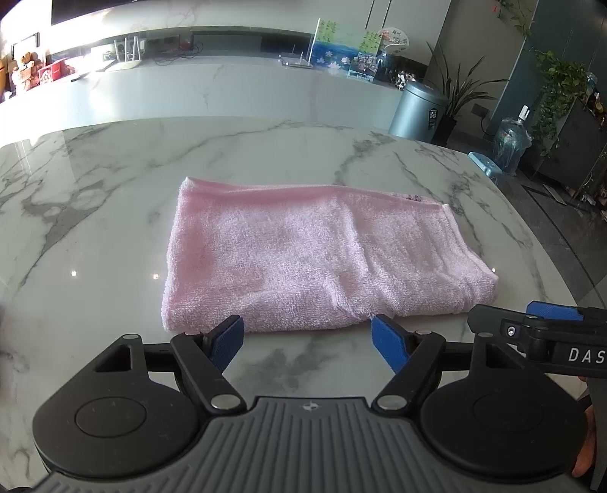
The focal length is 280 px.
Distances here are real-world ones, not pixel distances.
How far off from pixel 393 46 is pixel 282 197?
4.846 ft

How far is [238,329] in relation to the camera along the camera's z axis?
13.1 centimetres

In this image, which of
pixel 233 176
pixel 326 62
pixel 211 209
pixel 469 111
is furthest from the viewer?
pixel 469 111

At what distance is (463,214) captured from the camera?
1.251 feet

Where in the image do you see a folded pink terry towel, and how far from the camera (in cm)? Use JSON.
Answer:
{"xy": [303, 262], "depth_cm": 22.7}

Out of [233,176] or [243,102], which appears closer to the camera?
[233,176]

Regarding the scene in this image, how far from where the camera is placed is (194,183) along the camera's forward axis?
0.822 ft

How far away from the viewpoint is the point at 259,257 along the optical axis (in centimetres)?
23.1

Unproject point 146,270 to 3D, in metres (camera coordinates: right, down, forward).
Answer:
(-0.141, 0.016, 0.217)

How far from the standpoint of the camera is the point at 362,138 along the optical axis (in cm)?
47.5

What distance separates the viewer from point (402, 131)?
1.284 meters

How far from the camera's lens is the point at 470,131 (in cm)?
177.6

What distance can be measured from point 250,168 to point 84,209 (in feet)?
0.707

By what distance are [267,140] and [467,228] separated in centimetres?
32.2

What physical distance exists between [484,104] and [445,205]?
1.988m

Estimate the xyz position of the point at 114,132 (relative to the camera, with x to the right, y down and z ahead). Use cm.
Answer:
(-32.7, -20.3, 36.3)

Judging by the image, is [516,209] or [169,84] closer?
[169,84]

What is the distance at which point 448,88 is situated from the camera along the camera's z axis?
4.328 ft
